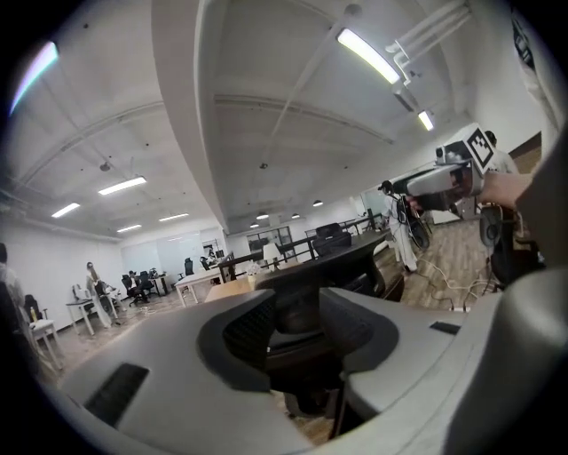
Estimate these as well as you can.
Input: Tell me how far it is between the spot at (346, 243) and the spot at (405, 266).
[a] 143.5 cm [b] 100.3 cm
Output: a
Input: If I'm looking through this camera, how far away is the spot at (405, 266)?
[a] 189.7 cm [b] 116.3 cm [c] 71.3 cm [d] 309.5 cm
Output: a
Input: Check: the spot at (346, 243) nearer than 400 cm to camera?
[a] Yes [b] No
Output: a
